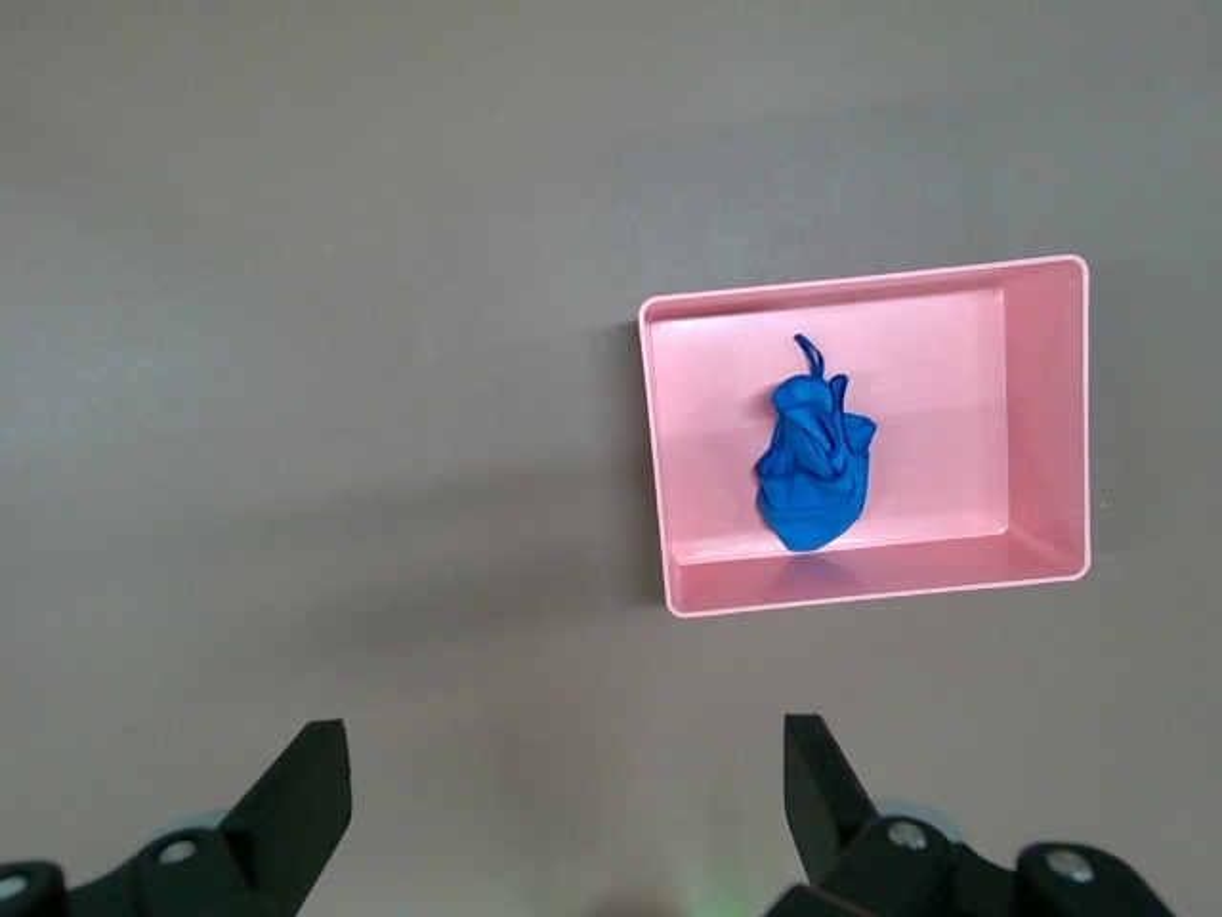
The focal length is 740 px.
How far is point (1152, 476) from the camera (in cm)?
62.3
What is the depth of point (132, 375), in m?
0.630
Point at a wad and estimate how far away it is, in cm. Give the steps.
Position in the image: (816, 476)
Edge pixels: (794, 551), (836, 374)
Apparent size = sqrt((836 - 794)^2 + (551 - 374)^2) = 182 px
True size: about 15.2 cm
Distance = focal length * true size / apparent size = 740 * 15.2 / 182 = 61.8 cm
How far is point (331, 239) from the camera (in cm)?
60.8
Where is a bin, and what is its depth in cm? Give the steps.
Position in the image: (1041, 423)
Edge pixels: (653, 459), (1086, 416)
Apparent size = sqrt((1086 - 653)^2 + (459 - 416)^2) = 435 px
True size: about 32.7 cm
Distance = focal length * true size / apparent size = 740 * 32.7 / 435 = 55.6 cm
